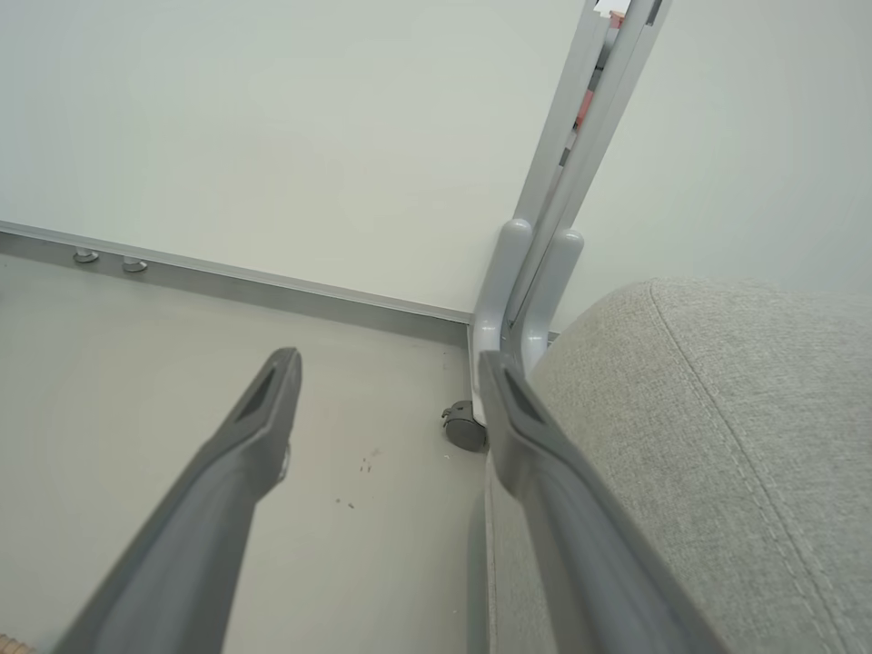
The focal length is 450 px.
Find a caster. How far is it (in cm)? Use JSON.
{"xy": [463, 428], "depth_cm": 54.0}
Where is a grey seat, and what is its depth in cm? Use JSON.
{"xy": [745, 436], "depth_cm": 18.1}
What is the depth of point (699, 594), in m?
0.16
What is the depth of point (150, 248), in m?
0.68
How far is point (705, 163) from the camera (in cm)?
49.3
